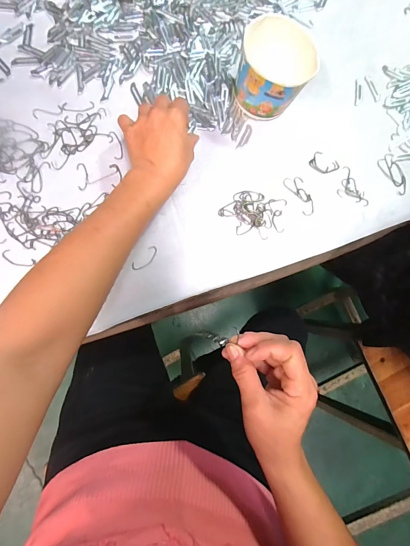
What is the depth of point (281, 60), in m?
0.347
